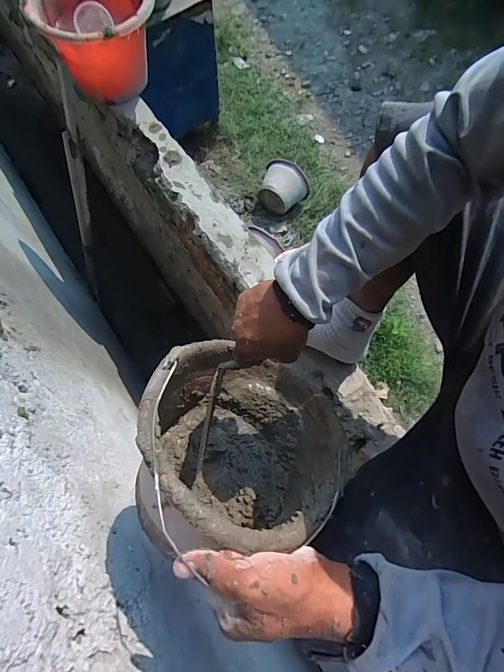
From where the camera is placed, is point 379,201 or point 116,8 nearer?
point 379,201

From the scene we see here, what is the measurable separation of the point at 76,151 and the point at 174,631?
118.0 centimetres

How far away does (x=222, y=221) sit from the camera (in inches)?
31.64

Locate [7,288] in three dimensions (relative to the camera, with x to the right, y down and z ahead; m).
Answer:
(-0.503, -0.099, 0.675)

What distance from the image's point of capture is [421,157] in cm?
27.3

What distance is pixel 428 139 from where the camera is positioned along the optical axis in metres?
0.27

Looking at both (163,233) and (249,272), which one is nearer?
(249,272)

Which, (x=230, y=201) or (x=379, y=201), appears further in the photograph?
(x=230, y=201)

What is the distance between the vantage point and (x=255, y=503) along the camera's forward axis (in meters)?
0.47

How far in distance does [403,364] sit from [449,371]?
1.58m

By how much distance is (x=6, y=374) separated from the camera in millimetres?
482

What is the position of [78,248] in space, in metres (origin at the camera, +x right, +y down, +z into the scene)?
(-1.052, -0.532, 1.998)

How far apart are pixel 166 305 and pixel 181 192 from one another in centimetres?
119.4

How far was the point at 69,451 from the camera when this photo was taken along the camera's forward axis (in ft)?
1.70

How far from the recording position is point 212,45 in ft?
6.22

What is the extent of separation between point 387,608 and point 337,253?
0.896 ft

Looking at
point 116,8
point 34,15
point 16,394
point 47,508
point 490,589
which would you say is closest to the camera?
point 490,589

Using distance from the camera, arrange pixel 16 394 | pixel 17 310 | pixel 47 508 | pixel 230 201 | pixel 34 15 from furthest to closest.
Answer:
pixel 230 201, pixel 34 15, pixel 17 310, pixel 16 394, pixel 47 508

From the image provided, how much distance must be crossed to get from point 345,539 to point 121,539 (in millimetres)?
329

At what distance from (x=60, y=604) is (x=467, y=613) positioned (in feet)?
1.15

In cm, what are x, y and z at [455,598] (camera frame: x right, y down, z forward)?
(14.9, 19.3, 26.9)

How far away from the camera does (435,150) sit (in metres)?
0.27

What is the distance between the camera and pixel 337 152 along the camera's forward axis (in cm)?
251.2
